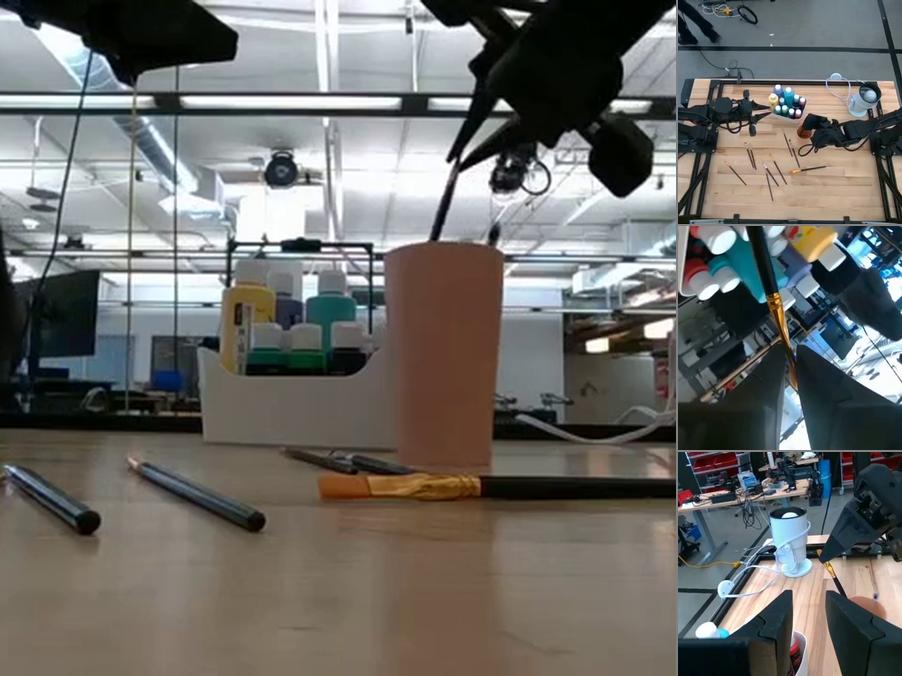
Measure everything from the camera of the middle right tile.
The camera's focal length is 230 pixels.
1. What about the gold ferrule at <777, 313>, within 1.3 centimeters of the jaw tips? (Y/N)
N
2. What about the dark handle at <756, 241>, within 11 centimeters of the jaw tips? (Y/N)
Y
